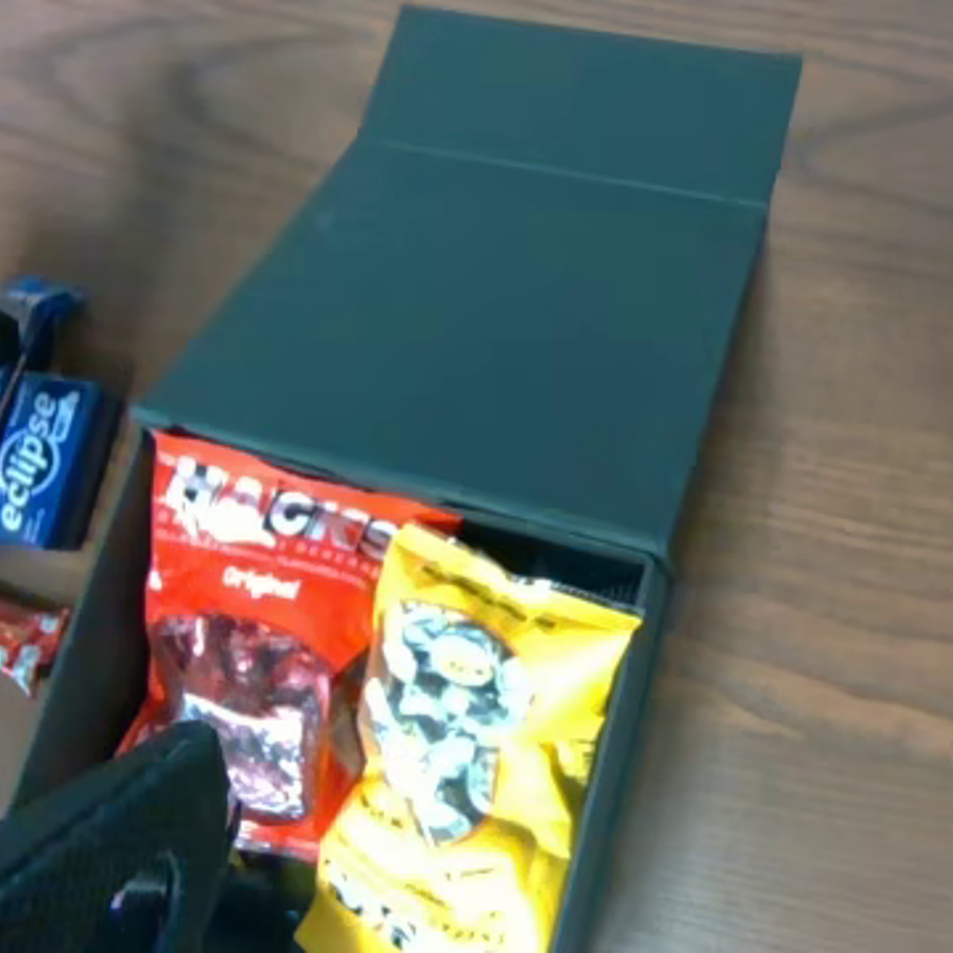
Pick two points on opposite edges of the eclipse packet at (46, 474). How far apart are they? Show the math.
Real size ≈ 7.6 cm
Edges: (26, 546), (73, 380)
Size in pixels = √((73 - 26)² + (546 - 380)²) = 173 px
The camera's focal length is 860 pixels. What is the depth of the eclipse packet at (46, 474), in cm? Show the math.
Distance = focal length × real size / size in pixels = 860 × 7.6 / 173 = 37.8 cm
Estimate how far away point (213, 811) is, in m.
0.09
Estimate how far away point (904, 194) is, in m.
0.37
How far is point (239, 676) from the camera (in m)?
0.31
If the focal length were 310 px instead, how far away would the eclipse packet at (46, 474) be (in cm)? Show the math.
Distance = focal length × real size / size in pixels = 310 × 7.6 / 173 = 13.6 cm
